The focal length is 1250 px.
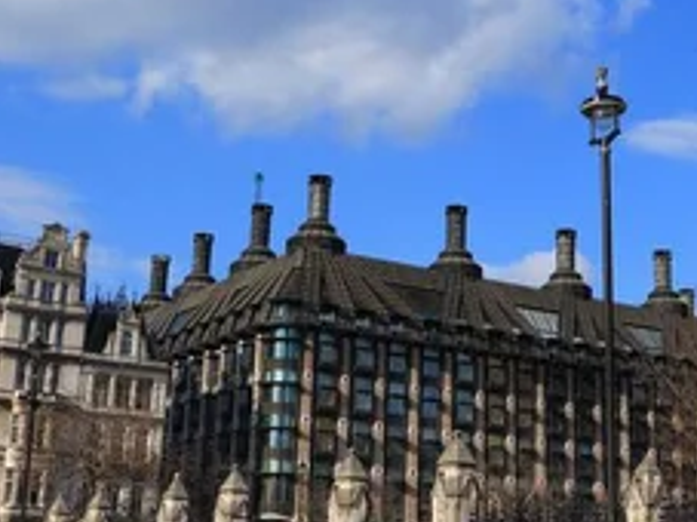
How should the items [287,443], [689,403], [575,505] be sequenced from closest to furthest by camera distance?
1. [575,505]
2. [689,403]
3. [287,443]

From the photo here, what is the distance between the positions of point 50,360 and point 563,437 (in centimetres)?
3165

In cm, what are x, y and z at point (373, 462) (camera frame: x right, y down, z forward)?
(153, 1121, 7184)

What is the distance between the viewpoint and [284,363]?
70.5 meters

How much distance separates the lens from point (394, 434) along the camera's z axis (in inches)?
2897

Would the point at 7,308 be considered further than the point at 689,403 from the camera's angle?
Yes

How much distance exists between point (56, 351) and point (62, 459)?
1243 cm

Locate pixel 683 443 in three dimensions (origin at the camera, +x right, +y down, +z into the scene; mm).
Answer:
(12189, 6693, 45145)

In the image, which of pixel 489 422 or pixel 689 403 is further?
pixel 489 422

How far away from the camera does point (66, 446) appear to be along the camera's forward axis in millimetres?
67671

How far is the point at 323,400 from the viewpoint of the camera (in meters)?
71.1

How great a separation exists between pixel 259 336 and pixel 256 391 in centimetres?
318

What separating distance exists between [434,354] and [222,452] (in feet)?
44.9

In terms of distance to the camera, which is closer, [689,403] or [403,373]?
[689,403]

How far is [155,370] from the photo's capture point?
82340 mm

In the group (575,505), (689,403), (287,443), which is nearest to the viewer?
(575,505)

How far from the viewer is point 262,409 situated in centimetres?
7000

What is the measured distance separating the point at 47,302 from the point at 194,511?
18.3 metres

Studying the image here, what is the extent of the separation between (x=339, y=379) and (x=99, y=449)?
44.3 ft

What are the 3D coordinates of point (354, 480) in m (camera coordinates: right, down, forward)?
(0.19, 4.55, 26.79)

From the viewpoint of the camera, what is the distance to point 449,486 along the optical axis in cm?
2435

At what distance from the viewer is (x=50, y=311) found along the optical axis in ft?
259

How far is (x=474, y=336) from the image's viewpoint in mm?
78316
